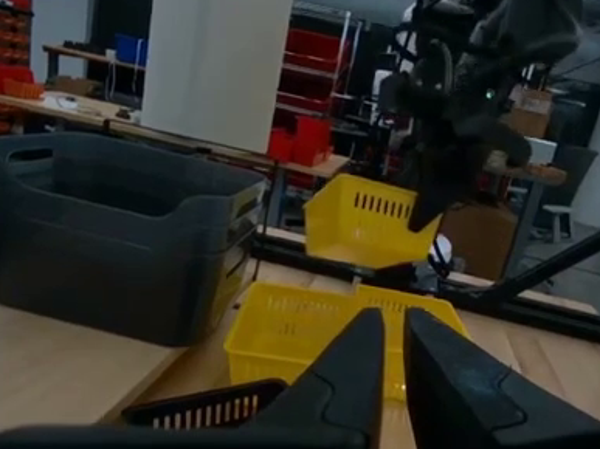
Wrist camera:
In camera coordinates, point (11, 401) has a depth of 12.6 in.
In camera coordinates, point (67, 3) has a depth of 169.9 in.
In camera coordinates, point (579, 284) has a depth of 121.9 in.
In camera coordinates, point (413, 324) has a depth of 3.7 in.
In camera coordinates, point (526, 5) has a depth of 15.1 in.
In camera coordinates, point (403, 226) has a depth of 19.1 in.
